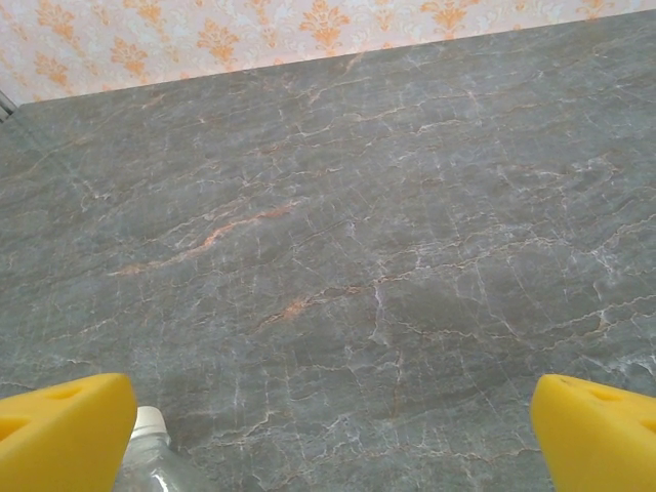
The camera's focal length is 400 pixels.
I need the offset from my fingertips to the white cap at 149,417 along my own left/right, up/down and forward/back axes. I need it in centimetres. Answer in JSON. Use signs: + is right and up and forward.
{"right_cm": -10, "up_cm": -11, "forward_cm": 9}

